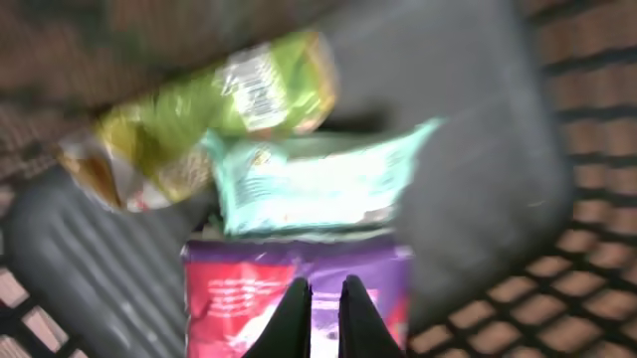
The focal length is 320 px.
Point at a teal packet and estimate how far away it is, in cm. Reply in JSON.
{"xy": [321, 180], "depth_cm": 18.7}
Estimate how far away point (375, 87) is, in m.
0.221
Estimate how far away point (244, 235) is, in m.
0.190
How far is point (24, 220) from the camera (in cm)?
19.2
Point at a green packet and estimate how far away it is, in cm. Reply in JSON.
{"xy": [262, 95], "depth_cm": 15.4}
